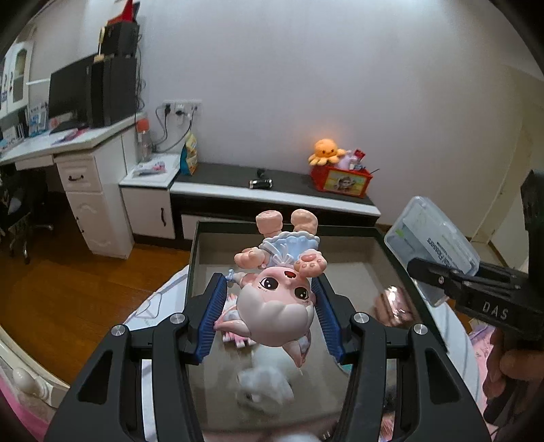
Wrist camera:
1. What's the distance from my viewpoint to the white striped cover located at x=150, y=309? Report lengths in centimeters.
20.5 cm.
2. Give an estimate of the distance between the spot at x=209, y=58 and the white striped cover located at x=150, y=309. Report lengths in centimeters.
121.9 cm.
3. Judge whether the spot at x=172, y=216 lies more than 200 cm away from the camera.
No.
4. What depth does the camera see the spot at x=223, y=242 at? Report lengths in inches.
10.9 in.
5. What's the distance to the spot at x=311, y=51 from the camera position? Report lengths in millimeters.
856 mm.
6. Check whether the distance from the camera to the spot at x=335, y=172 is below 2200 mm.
Yes.
